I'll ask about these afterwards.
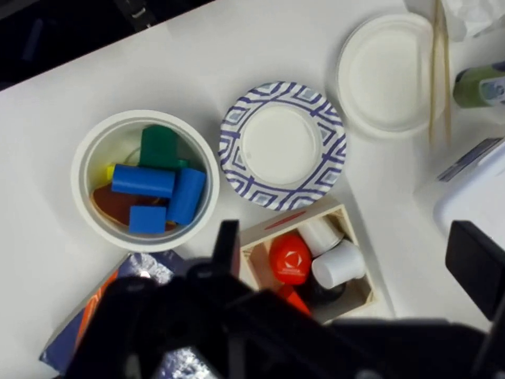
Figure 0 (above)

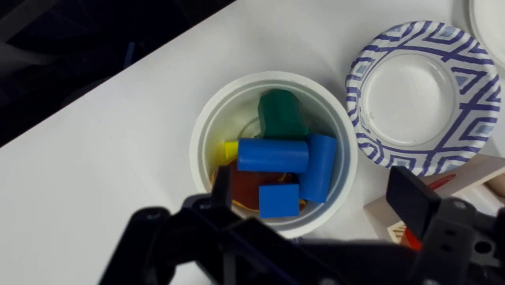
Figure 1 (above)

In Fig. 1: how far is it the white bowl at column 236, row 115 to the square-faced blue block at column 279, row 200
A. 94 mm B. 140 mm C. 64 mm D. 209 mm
A. 94 mm
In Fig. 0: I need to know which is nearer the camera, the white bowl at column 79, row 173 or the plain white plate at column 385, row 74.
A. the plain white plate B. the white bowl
B. the white bowl
